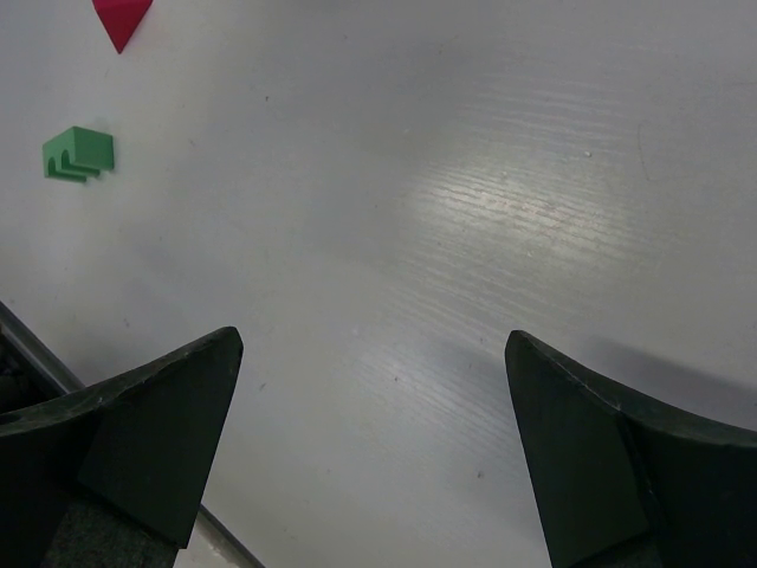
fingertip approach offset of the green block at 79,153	230 millimeters
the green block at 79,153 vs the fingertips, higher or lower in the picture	higher
